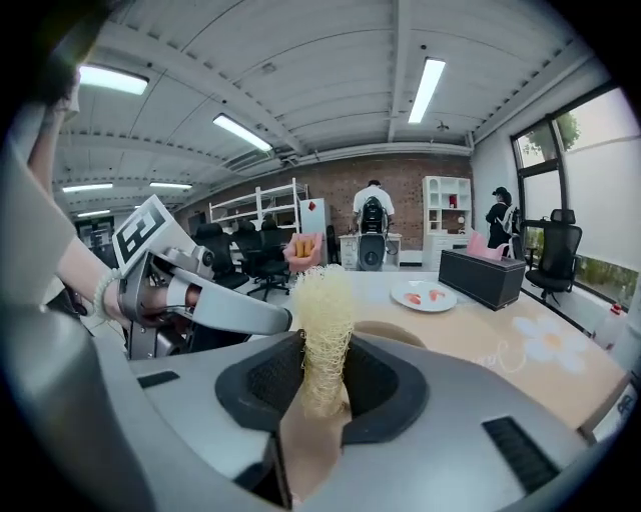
Q: If I'm looking through this camera, how far away is pixel (216, 161)?
A: 2.80 meters
Q: If I'm looking through this camera, how far away is pixel (416, 299)?
A: 0.30 meters
Q: If I'm looking through this camera, how far away is pixel (418, 255)?
A: 2.97 meters
Q: If I'm looking through this camera, how far away is pixel (314, 258)?
A: 2.67 meters
Q: If I'm looking through this camera, how far away is pixel (370, 142)?
A: 2.88 meters
Q: If I'm looking through this camera, how far away is pixel (367, 124)?
A: 2.25 meters
Q: Give the 3D distance separating pixel (416, 299) and pixel (367, 124).
A: 3.29 meters
